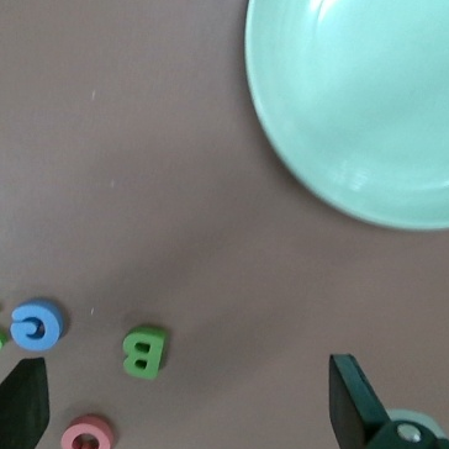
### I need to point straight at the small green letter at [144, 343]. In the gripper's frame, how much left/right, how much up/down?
0.036 m to the left and 0.055 m down

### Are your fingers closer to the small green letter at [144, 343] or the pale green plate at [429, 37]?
the small green letter

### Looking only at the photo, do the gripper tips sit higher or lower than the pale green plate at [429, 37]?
lower

